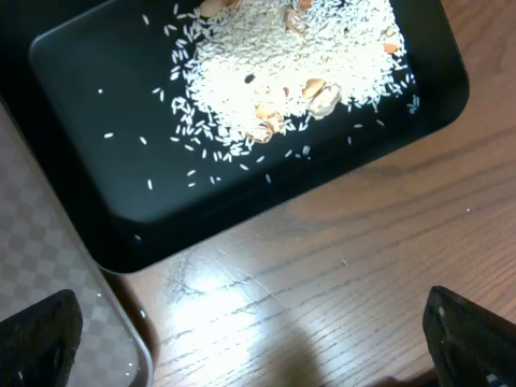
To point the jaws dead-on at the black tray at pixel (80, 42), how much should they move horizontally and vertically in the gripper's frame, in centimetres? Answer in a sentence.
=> In the tool frame, pointing the fingers straight at the black tray at pixel (80, 42) calls for a shift of 11.9 centimetres left and 6.6 centimetres up.
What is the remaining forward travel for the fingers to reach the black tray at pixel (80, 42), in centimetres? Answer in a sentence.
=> The along-axis distance from the fingertips to the black tray at pixel (80, 42) works out to 19.7 centimetres.
